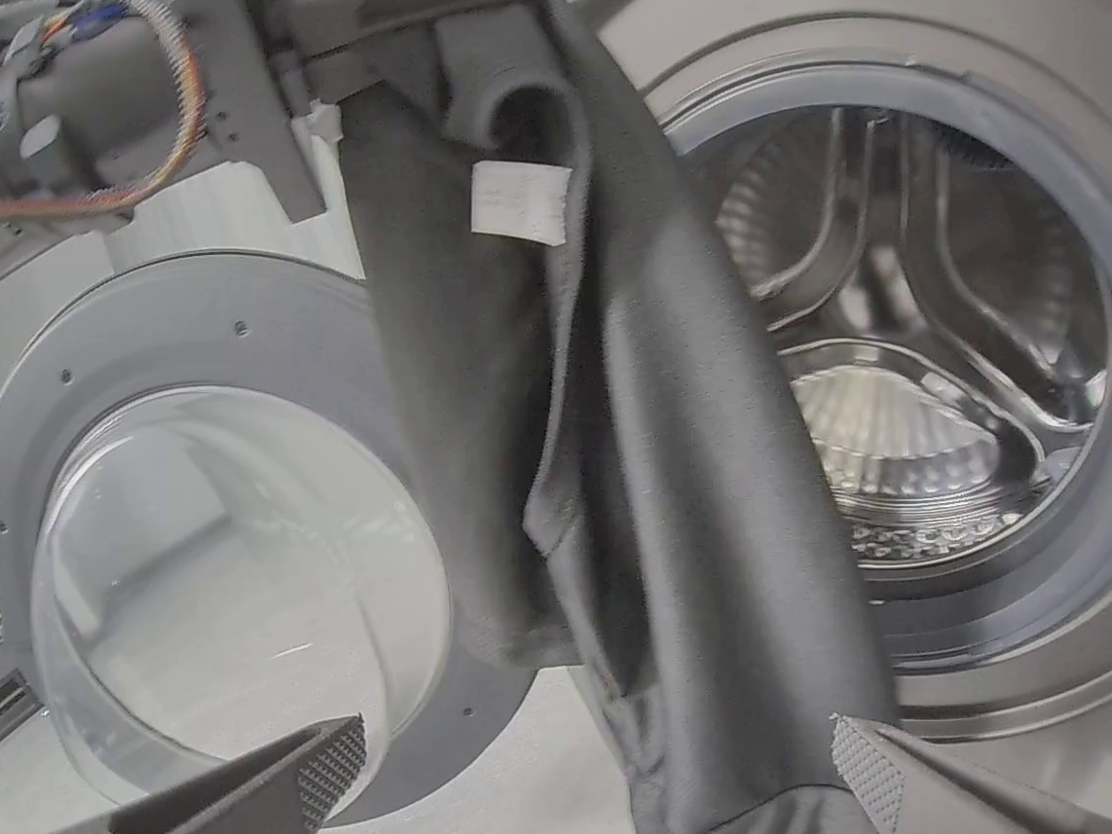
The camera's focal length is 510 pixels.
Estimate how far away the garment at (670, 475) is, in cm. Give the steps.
Real span ≈ 12.2 cm
Edge pixels: (444, 558), (805, 426)
Span in pixels = √((805 - 444)² + (558 - 426)²) = 384 px
Depth = focal length · real span / span in pixels = 510 · 12.2 / 384 = 16.2 cm
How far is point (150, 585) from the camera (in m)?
0.28
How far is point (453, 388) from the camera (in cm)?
14.5
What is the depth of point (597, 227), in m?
0.13
